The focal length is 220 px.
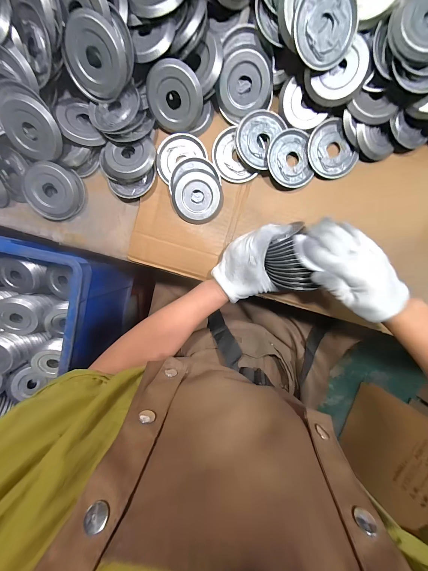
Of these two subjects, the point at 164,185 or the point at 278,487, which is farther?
the point at 164,185

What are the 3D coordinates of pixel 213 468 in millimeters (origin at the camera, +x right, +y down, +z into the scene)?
(0, 137, 166)

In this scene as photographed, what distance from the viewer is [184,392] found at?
0.764 feet

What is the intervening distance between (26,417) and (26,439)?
0.091 ft

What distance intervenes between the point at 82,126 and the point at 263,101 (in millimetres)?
297

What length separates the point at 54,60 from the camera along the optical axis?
32.7 centimetres

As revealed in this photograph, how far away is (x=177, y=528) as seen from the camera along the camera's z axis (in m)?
0.13

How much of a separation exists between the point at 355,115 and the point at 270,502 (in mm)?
478

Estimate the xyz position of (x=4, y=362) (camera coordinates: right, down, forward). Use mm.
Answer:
(-434, 160, 461)

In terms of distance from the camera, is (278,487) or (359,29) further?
(359,29)

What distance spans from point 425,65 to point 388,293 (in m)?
0.31

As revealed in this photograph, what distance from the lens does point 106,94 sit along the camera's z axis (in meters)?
0.36

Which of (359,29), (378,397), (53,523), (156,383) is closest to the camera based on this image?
(53,523)

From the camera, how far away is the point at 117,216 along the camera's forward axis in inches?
15.91

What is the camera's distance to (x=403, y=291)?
1.009ft

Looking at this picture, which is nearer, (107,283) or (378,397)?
(107,283)

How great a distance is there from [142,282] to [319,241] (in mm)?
796

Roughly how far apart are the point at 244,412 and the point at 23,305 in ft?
1.57

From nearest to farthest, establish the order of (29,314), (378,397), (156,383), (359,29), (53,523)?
(53,523), (156,383), (359,29), (29,314), (378,397)

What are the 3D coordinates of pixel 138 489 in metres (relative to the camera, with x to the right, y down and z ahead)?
(-0.051, 0.139, 0.152)

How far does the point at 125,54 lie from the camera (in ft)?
1.03

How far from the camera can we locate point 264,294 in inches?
16.17

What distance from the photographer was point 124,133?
0.36 meters
